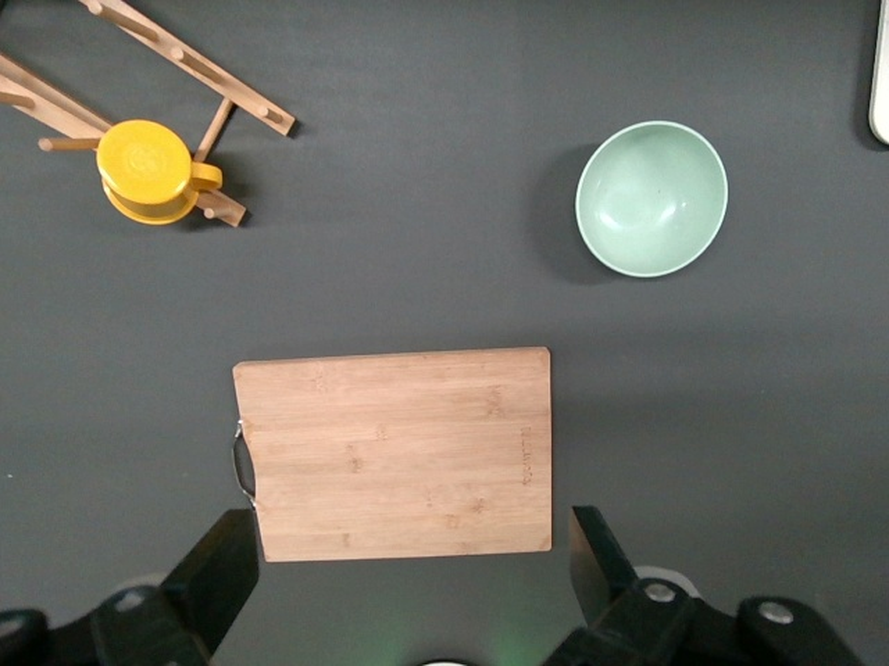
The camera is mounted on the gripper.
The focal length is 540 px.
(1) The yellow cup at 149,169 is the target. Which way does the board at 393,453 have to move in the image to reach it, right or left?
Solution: Left.
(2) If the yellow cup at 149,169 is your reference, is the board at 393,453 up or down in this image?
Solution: Down.
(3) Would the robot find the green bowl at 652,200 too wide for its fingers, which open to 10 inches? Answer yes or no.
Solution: No.
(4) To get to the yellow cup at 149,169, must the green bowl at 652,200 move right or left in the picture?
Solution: Left.
